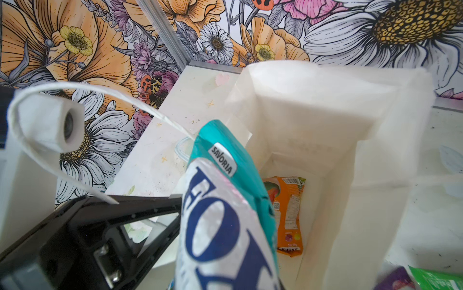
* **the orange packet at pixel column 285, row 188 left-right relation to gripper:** Right.
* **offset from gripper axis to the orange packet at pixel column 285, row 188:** Right 11.2 centimeters / down 10.4 centimeters.
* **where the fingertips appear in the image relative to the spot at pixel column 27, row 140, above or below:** Below.
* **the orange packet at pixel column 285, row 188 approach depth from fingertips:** 18.0 centimeters.
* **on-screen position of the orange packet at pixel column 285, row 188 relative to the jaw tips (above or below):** Above.
